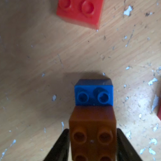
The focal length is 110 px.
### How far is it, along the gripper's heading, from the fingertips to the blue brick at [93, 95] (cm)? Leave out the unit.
0.8

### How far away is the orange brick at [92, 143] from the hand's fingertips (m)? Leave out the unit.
0.020

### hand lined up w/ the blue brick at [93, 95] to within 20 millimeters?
No.

